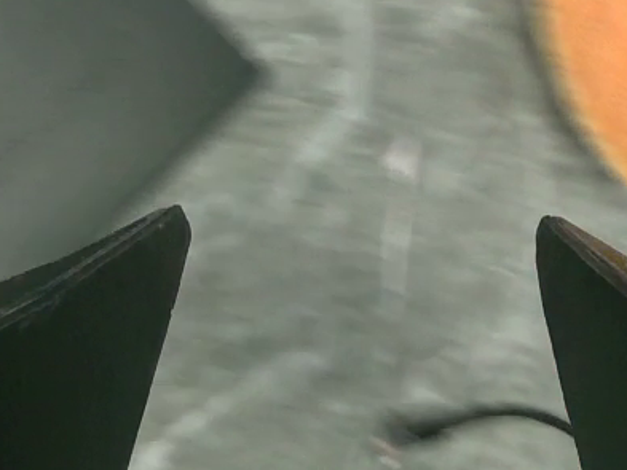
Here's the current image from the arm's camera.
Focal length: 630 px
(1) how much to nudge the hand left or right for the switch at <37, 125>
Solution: It's 13.7 cm to the left.
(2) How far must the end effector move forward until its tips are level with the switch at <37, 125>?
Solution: Something like 8.6 cm.
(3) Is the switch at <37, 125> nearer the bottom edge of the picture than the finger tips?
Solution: No.
